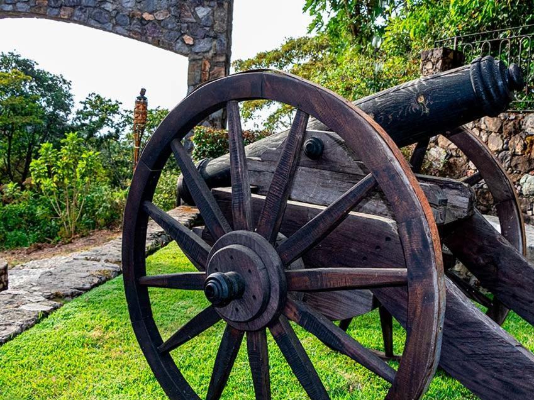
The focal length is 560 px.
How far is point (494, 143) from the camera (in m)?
7.02
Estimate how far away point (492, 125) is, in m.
7.07
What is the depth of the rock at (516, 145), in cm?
684.0
